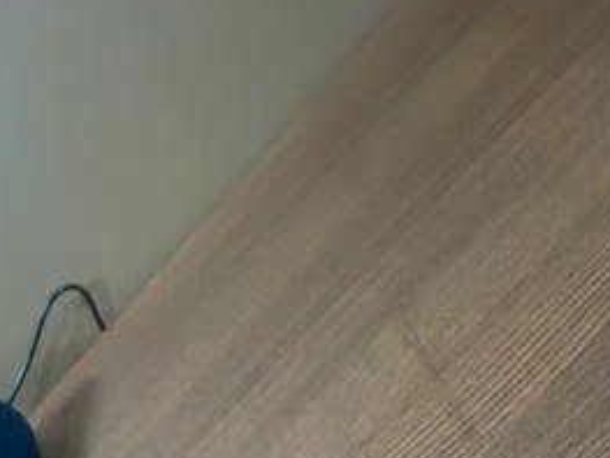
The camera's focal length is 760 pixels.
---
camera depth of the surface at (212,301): 52.1 cm
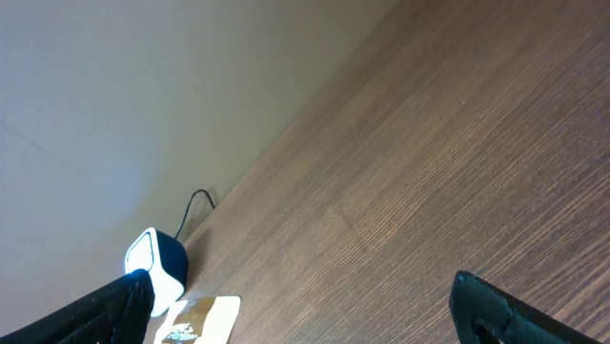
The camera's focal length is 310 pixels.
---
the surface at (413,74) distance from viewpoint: 40.5 cm
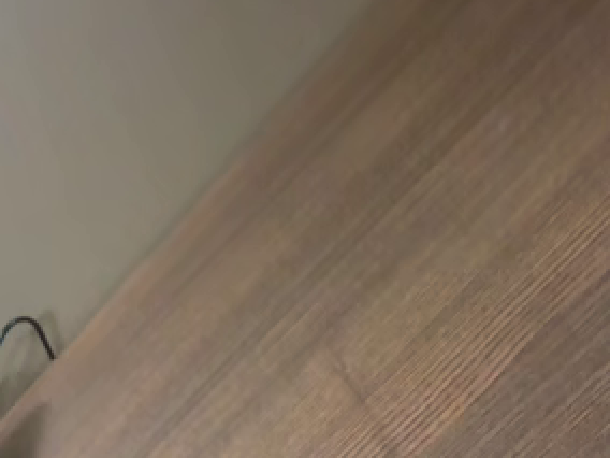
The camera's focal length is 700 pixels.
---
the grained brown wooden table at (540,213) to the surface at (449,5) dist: 24.4 cm
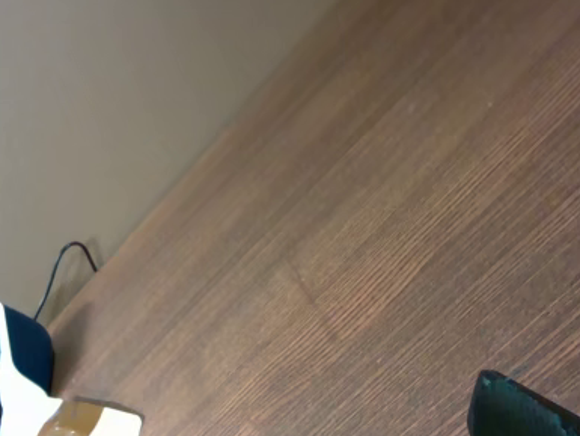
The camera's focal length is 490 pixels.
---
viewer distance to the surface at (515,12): 36.8 cm
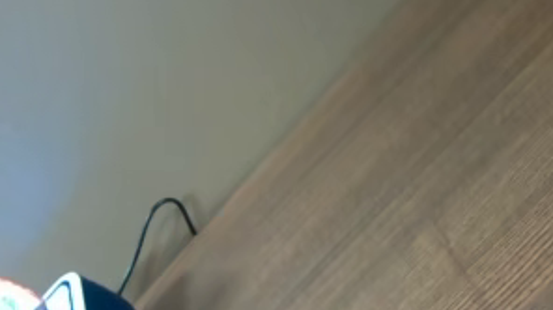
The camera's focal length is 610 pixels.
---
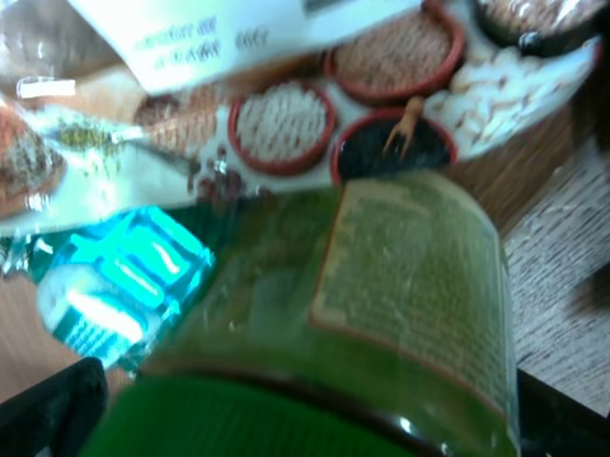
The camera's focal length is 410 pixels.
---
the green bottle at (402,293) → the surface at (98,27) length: 6.9 cm
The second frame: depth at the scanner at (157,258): 49.8 cm
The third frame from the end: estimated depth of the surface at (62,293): 61.6 cm
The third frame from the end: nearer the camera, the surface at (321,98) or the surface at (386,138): the surface at (386,138)
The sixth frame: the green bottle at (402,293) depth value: 6.6 cm
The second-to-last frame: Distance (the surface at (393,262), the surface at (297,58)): 30.4 cm
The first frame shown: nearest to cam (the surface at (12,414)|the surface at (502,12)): the surface at (502,12)
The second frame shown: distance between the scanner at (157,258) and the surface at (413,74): 47.5 cm
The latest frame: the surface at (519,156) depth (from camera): 8.4 cm
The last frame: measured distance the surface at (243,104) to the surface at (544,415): 8.0 cm
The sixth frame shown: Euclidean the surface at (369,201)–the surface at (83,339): 9.3 cm
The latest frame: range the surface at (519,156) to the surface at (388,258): 3.8 cm
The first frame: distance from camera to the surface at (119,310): 64.5 cm
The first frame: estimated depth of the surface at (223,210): 60.1 cm
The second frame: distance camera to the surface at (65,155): 53.9 cm
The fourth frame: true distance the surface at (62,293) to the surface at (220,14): 40.6 cm
